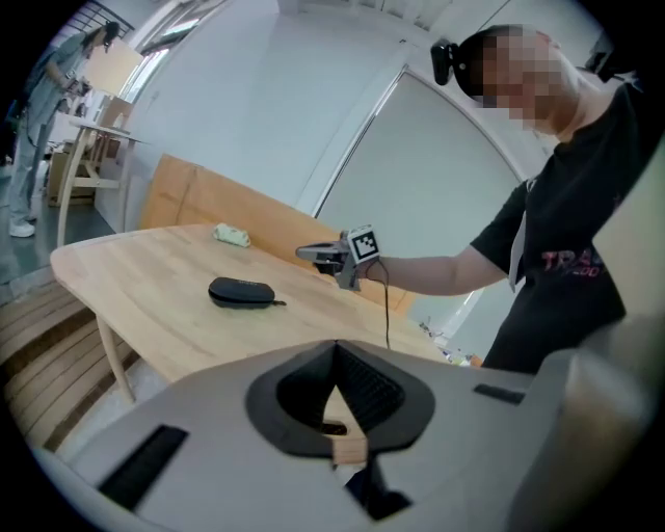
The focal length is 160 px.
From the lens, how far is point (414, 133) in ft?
2.850

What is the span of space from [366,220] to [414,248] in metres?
0.420

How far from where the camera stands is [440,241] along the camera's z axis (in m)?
1.076

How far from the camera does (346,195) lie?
3.168 feet

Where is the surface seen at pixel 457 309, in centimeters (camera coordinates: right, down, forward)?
(122.3, 44.1, 126.1)

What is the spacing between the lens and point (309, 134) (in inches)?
28.11

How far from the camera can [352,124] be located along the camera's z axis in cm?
69.9

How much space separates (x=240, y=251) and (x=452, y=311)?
1755 mm

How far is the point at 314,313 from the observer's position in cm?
50.6

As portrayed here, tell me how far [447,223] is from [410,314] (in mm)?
799

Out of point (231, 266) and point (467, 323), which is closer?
point (231, 266)

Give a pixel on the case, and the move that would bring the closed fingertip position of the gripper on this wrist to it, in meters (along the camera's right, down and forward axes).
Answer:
[242,293], offset (-0.221, 0.017, 0.230)

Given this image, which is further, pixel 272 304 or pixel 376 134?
pixel 376 134

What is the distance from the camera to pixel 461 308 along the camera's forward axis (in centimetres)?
126.3

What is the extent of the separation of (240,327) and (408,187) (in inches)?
47.16

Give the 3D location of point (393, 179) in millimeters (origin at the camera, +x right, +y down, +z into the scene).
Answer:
(414, -577, 950)

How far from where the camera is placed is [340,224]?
39.72 inches

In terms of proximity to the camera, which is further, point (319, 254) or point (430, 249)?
point (430, 249)
